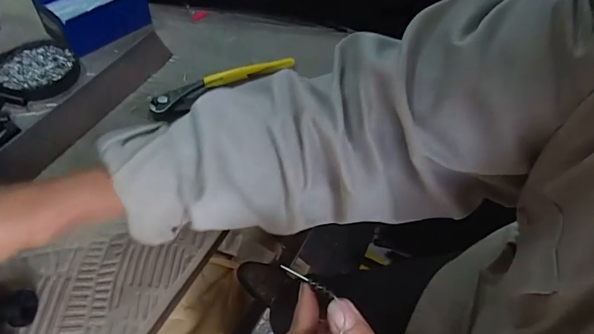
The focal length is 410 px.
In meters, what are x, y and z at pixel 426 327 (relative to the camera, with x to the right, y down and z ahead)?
(0.151, 0.192, 0.501)

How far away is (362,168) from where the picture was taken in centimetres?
28.2

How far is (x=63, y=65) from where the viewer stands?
0.432 metres

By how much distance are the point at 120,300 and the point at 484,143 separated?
0.263 m

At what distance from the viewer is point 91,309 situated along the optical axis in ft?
0.897

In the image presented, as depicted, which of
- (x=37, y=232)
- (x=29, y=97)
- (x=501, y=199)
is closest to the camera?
(x=37, y=232)

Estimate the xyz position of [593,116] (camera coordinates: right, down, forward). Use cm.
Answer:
(14.4, -2.4, 22.0)

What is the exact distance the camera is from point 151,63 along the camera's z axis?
17.59 inches

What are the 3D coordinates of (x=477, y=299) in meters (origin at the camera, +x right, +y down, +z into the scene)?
(0.203, 0.152, 0.490)

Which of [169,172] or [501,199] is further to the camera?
[501,199]

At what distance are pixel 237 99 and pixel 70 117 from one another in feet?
0.712

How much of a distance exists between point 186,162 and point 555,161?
0.716ft

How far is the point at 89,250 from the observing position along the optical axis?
302 millimetres

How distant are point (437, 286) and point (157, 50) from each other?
1.435ft

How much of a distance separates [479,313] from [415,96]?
331 millimetres

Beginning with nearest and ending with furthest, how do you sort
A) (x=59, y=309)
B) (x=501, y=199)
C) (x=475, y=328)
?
1. (x=59, y=309)
2. (x=501, y=199)
3. (x=475, y=328)

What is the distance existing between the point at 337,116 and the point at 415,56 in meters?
0.058

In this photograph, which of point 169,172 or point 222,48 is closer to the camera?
point 169,172

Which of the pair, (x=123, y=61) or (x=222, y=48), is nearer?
(x=123, y=61)

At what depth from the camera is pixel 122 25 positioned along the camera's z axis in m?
0.480

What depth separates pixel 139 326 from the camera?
269mm

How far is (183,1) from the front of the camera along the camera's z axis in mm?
528

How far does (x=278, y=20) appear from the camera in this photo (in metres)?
0.520
